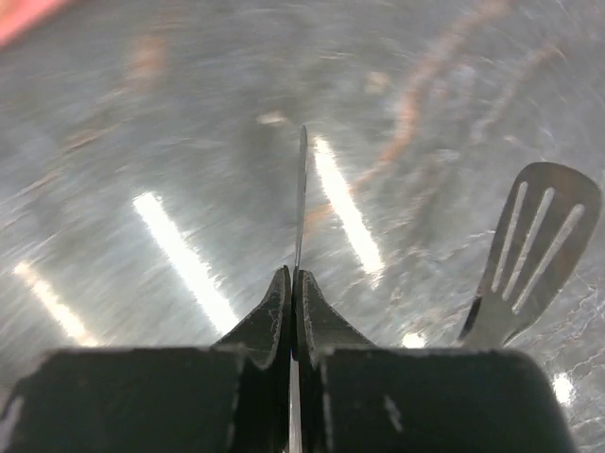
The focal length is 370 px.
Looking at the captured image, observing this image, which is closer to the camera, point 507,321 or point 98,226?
point 98,226

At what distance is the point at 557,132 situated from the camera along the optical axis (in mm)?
172

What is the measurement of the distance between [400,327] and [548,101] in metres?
0.130

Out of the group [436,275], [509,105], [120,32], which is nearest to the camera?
[120,32]

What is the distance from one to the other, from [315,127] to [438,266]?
9.4 centimetres

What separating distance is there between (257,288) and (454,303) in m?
0.105

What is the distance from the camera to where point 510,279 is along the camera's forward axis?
195 millimetres

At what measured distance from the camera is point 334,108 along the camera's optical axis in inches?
6.35

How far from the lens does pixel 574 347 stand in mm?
212

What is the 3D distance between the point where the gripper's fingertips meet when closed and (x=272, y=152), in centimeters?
5.8

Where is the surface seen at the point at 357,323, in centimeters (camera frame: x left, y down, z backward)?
(-3.0, 5.1, -19.6)

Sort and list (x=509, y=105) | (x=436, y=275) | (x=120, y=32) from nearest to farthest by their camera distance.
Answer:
1. (x=120, y=32)
2. (x=509, y=105)
3. (x=436, y=275)

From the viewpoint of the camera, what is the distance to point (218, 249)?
178 mm

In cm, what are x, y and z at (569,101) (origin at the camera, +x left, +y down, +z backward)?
(-12.3, -5.8, -16.7)

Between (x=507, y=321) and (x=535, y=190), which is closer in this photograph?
(x=535, y=190)

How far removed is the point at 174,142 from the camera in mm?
161

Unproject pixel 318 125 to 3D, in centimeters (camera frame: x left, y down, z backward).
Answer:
(-0.8, -4.5, -16.3)

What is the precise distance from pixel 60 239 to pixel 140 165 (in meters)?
0.053

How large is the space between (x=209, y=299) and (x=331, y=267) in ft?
0.208

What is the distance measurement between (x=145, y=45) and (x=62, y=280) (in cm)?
11.6

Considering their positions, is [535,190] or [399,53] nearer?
[399,53]

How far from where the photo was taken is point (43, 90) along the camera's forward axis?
15.0 centimetres

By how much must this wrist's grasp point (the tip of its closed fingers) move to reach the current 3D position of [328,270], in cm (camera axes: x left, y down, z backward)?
(-1.6, 0.1, -3.6)

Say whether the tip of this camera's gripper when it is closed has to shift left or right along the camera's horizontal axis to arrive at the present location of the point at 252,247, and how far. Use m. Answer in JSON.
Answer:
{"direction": "left", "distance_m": 0.021}

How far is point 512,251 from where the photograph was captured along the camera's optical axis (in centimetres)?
19.0

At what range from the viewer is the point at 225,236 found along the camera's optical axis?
0.577 feet

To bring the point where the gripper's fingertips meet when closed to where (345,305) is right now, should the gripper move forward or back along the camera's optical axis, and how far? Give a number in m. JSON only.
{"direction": "forward", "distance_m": 0.043}
